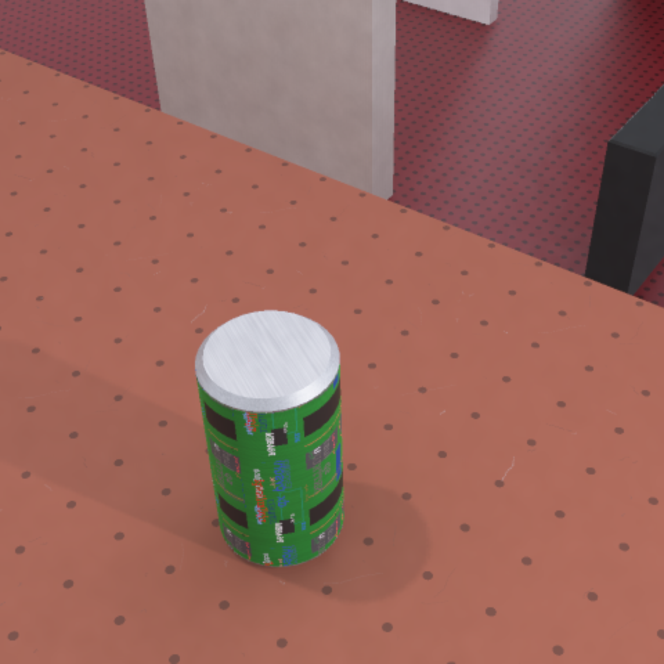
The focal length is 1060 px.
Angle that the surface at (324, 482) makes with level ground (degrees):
90 deg
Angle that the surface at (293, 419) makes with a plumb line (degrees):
0 deg
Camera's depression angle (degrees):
42 deg
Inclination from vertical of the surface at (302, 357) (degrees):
90 deg
